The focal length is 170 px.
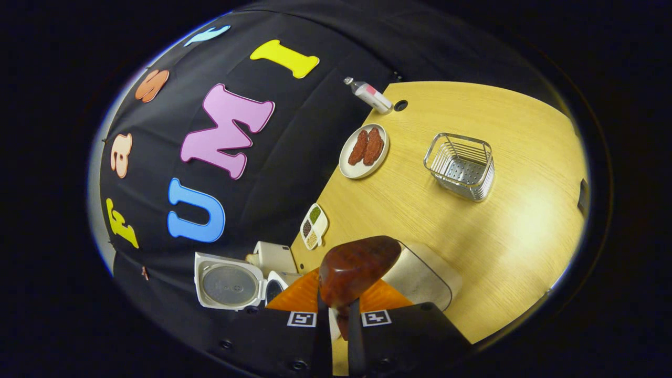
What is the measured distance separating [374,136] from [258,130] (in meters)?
0.432

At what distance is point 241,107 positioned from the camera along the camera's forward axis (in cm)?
48.7

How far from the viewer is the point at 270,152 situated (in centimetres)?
61.2

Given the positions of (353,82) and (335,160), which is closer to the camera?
(353,82)

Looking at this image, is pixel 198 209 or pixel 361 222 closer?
pixel 361 222

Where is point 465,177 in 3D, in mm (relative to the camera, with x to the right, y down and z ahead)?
(226, -32, 233)

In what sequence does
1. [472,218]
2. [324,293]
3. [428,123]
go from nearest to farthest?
[324,293] → [472,218] → [428,123]

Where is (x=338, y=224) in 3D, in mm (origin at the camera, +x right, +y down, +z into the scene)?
(3, 112, 514)

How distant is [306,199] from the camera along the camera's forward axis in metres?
0.754

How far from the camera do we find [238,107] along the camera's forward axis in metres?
0.481

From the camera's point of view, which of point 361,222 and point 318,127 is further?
point 318,127

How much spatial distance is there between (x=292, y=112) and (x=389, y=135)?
0.392 m

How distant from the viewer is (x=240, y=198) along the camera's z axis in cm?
62.4

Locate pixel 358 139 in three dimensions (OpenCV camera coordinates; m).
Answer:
(0.073, -0.208, 0.546)

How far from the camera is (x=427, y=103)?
0.358m

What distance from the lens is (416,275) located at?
23.6 cm

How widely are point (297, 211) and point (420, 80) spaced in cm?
101.5

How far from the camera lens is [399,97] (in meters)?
0.460

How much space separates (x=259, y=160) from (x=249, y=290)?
1.792 ft

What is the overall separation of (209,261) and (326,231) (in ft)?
1.317

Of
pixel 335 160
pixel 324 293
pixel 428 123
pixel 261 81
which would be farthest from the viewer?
pixel 335 160

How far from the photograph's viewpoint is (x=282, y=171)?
2.173ft

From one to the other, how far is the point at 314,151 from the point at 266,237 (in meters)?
0.504
